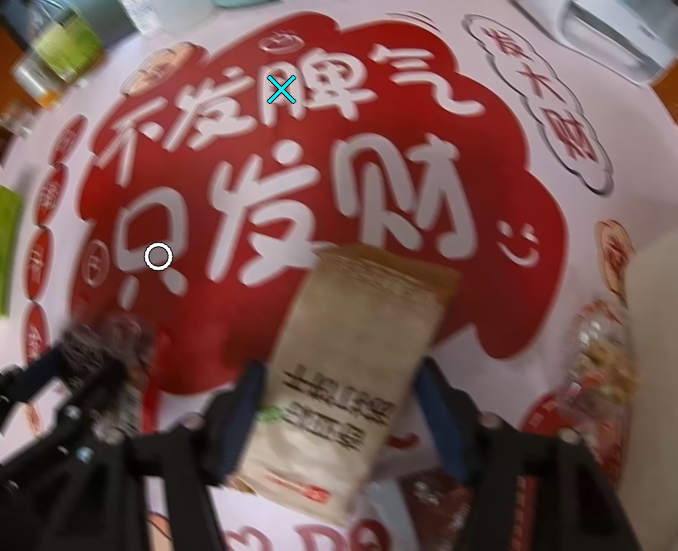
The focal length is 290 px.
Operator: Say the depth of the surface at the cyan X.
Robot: 163 mm
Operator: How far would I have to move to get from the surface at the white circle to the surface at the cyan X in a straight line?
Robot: 130 mm
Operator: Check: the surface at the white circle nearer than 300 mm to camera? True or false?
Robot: true
